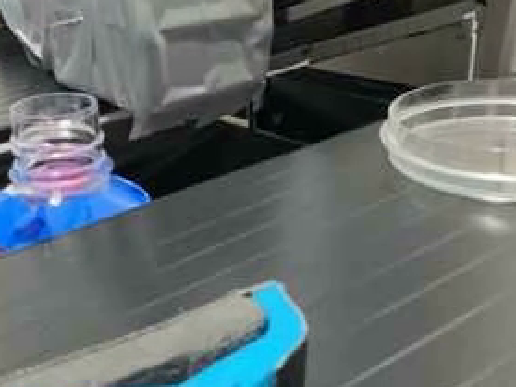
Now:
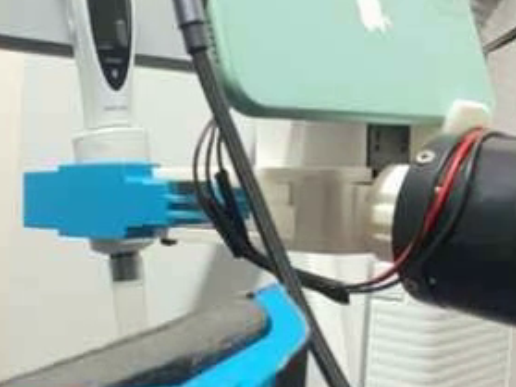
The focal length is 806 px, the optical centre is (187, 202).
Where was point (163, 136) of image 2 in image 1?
out of view
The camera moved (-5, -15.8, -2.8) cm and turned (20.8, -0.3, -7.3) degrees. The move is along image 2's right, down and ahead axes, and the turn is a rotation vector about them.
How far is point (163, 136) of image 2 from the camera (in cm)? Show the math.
In image 1: out of view, so can't triangulate
Estimated depth ≈ 59.3 cm
